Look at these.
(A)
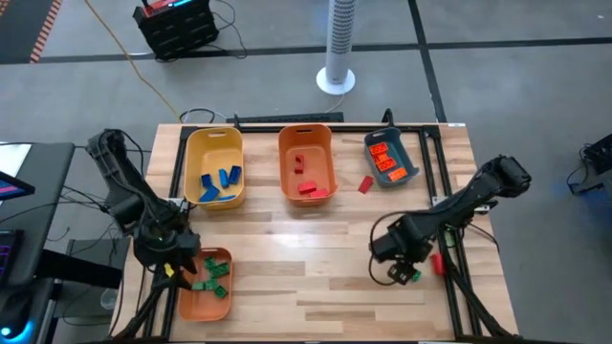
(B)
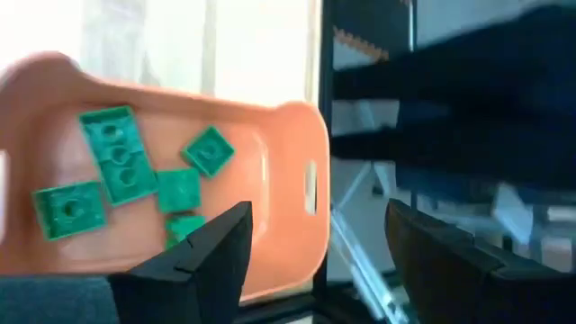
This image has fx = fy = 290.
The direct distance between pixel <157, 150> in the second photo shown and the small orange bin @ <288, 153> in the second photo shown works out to 11.2 centimetres.
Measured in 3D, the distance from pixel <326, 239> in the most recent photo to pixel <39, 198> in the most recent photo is 19.6 centimetres.
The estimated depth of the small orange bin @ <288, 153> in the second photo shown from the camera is 27.1 centimetres.
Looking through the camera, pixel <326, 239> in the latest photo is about 23.4 centimetres away.
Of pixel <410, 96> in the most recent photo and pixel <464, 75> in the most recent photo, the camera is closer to pixel <464, 75> in the most recent photo.
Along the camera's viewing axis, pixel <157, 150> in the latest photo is 23.3 centimetres out.
